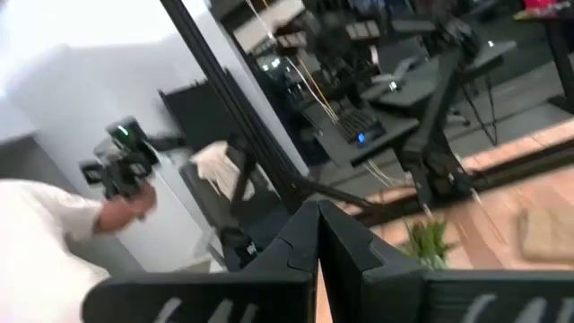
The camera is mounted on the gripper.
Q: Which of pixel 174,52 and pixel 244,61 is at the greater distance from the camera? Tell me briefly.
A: My answer is pixel 244,61.
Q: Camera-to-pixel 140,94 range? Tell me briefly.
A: Looks like 2.97 meters.
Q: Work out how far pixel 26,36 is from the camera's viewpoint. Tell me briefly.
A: I'd estimate 2.66 meters.
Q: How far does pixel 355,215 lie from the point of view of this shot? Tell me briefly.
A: Estimated at 0.81 meters.
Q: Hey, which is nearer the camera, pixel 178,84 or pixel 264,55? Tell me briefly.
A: That would be pixel 178,84.
